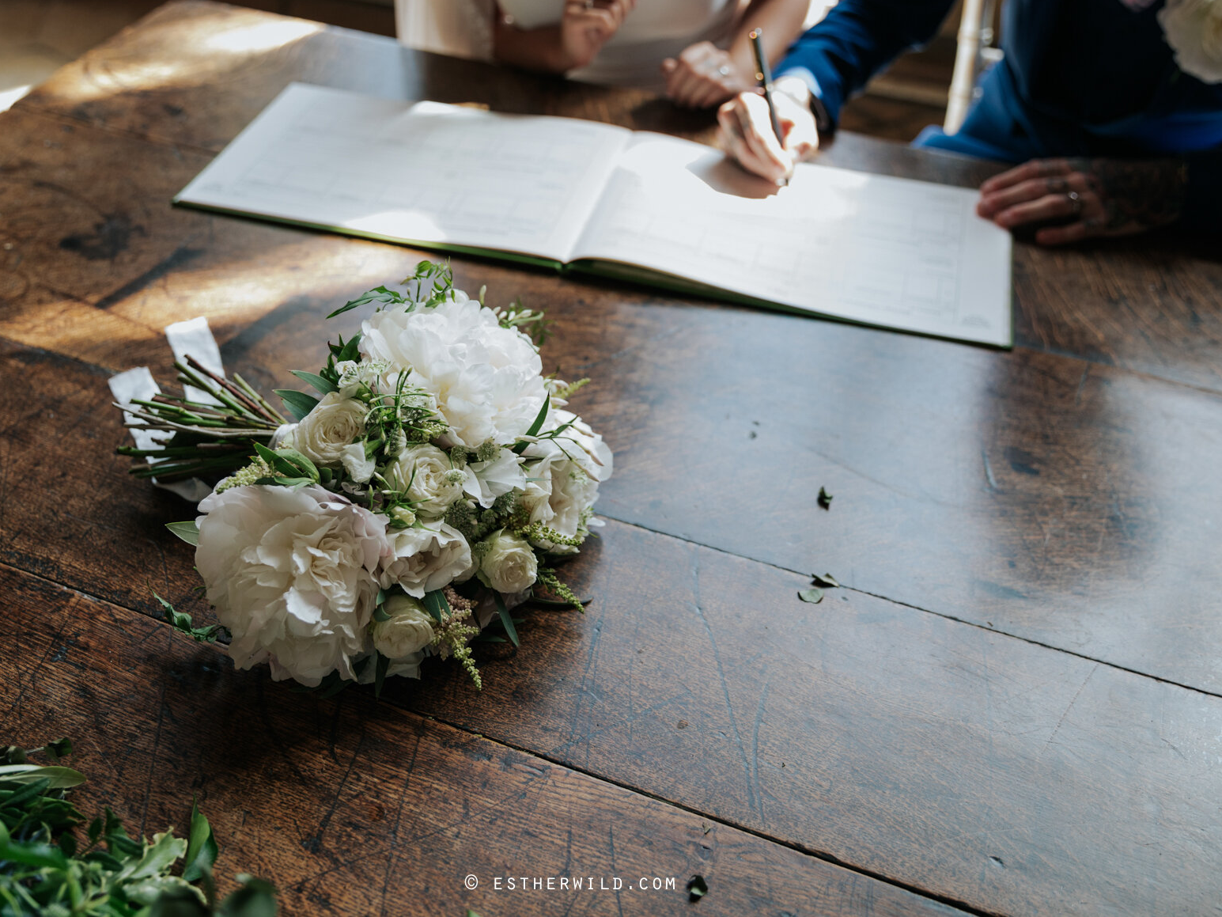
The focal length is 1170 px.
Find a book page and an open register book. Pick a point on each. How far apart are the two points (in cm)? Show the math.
Book page: at (413, 172), depth ≈ 109.6 cm
Open register book: at (618, 211), depth ≈ 105.5 cm
Offset across the image ≈ 19.5 cm
Depth offset = 109.6 − 105.5 = 4.1 cm
Distance = √(offset across the image² + depth offset²) = √(19.5² + 4.1²) = 19.9 cm
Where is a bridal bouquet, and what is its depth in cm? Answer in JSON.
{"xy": [383, 490], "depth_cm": 69.6}
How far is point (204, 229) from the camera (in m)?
1.03
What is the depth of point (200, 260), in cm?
100.2
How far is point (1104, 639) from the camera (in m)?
0.77
